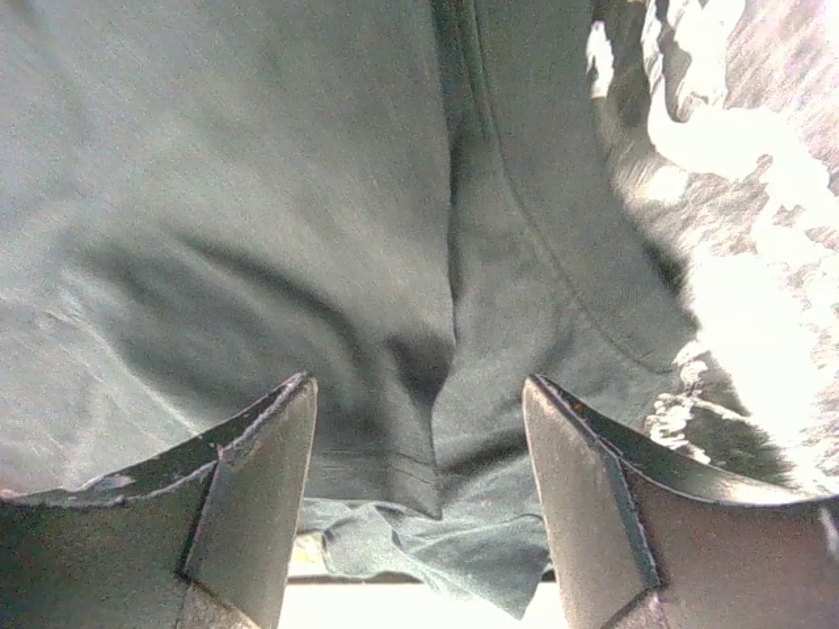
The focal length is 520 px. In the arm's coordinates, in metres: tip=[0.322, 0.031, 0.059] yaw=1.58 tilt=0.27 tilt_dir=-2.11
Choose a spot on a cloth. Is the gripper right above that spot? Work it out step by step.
Cloth: pixel (254, 193)
Going straight down, the gripper lands at: (453, 278)
Error right in the picture ≈ -0.072 m
Error up in the picture ≈ 0.028 m
Picture right, in the arm's axes = (cos(yaw), sin(yaw)) = (cos(1.58), sin(1.58)) = (-0.009, 1.000)
Picture up, in the arm's axes = (-sin(yaw), cos(yaw)) = (-1.000, -0.009)
Move = error right · picture right + error up · picture up = -0.072 · (-0.009, 1.000) + 0.028 · (-1.000, -0.009) = (-0.027, -0.072) m
Target = tip + move = (0.322, 0.031) + (-0.027, -0.072) = (0.295, -0.041) m
Distance to move = √((-0.027)² + (-0.072)²) = 0.077 m
Lined up (within 0.02 m)? 0.077 ≥ 0.02, so no
